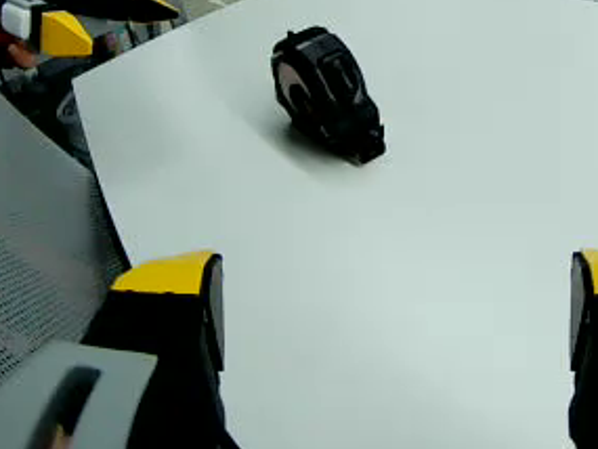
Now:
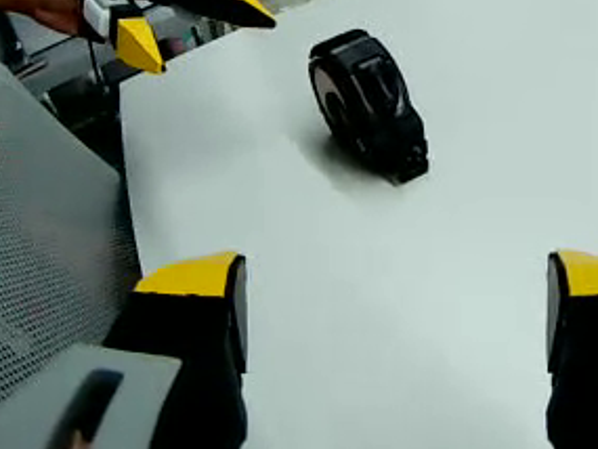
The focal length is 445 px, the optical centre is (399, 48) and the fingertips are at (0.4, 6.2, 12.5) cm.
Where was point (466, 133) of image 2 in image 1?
[421, 122]
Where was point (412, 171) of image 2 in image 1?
[371, 153]
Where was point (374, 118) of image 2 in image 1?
[337, 107]
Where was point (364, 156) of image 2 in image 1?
[327, 141]
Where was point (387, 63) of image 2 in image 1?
[345, 57]
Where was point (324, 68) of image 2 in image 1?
[288, 62]
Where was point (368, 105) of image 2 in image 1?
[331, 96]
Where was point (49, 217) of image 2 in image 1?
[32, 215]
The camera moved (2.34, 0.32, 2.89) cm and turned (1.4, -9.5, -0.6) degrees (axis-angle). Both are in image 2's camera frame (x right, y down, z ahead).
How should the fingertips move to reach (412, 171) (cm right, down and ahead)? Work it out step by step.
In image 1: (371, 153)
Lens distortion: small
Without the rotation = (371, 153) rotated by (-1.4, 9.5, 0.6) degrees = (444, 165)
Disparity in x = 444 - 412 = 32 px
Pixels from centre = 444 - 399 = 45 px
Depth = (focal length * move right - pixels from centre * move ahead) / disparity = (445 * 2.34 - 45 * 2.89) / 32 = (1041.3 - 130.05) / 32 = 911.25 / 32 = 28.5 cm
Right of the camera ~ 0.8 cm
Down from the camera ~ 8.1 cm
From the fingertips = (right, down, depth) - fingertips = (0.8, 8.1, 28.5) - (0.4, 6.2, 12.5) = (0.4, 1.9, 16.0) cm
Between the fingers? no
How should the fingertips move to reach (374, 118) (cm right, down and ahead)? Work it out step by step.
In image 1: (337, 107)
Lens distortion: small
Without the rotation = (337, 107) rotated by (-1.4, 9.5, 0.6) degrees = (410, 117)
Disparity in x = 410 - 374 = 36 px
Pixels from centre = 410 - 399 = 11 px
Depth = (focal length * move right - pixels from centre * move ahead) / disparity = (445 * 2.34 - 11 * 2.89) / 36 = (1041.3 - 31.79) / 36 = 1009.51 / 36 = 28.0 cm
Right of the camera = (x - centre x) * depth / focal length = (374 - 399) * 28.0 / 445 = -1.6 cm
Down from the camera = (y - centre y) * depth / focal length = (118 - 48) * 28.0 / 445 = 4.4 cm
From the fingertips = (right, down, depth) - fingertips = (-1.6, 4.4, 28.0) - (0.4, 6.2, 12.5) = (-2.0, -1.8, 15.5) cm
Between the fingers? no
